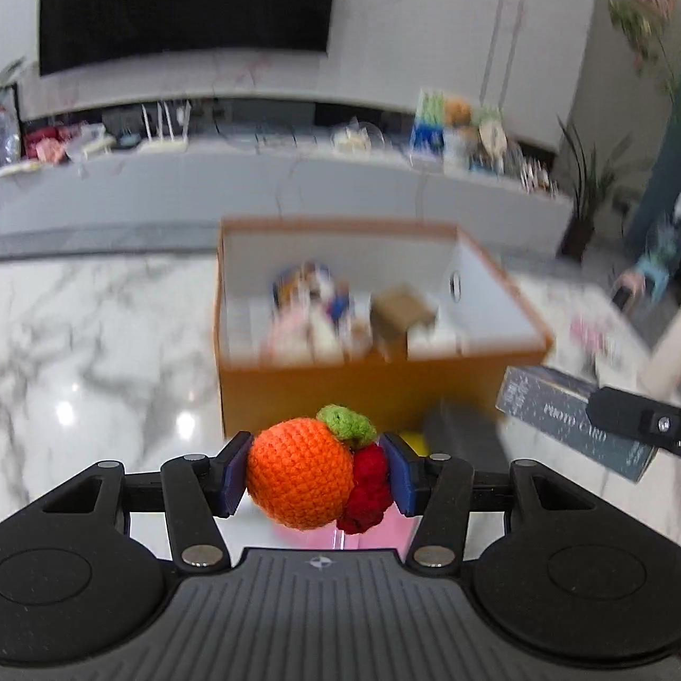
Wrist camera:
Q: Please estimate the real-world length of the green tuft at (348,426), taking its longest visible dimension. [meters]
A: 0.019 meters
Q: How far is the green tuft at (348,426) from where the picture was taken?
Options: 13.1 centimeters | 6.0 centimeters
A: 13.1 centimeters
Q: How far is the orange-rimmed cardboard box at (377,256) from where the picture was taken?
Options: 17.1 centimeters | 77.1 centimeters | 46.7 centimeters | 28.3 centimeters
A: 46.7 centimeters
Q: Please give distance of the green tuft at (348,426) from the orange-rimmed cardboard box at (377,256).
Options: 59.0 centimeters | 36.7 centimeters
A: 36.7 centimeters
